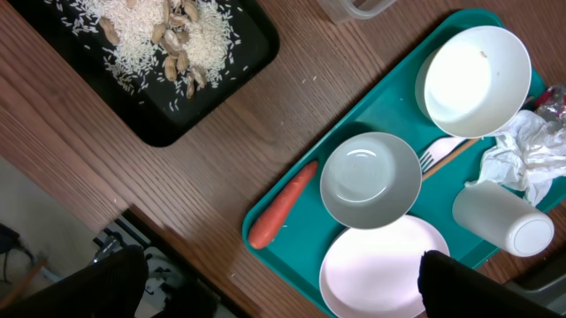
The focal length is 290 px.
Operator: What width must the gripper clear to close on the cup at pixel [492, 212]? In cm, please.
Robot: I'd say 6.5 cm.
